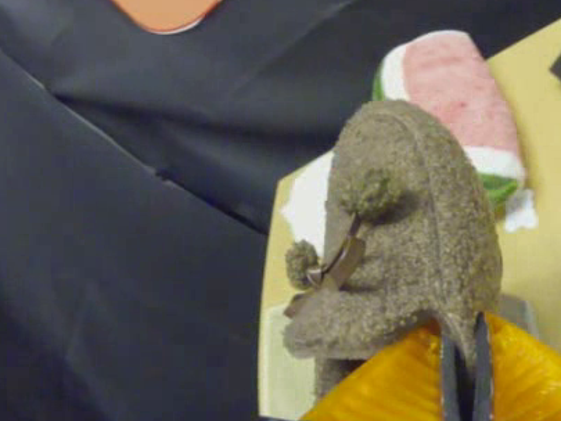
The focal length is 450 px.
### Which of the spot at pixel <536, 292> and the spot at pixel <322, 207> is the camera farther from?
spot at pixel <322, 207>

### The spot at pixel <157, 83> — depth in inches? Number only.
35.2

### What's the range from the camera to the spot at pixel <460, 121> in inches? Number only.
16.2

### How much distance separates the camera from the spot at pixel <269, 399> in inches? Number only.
14.1

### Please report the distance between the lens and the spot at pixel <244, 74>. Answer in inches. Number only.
32.6

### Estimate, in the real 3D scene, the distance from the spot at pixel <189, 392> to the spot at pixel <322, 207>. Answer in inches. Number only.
31.1

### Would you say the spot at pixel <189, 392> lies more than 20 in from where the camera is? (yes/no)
yes

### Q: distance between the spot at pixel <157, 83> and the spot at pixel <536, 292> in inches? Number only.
32.4

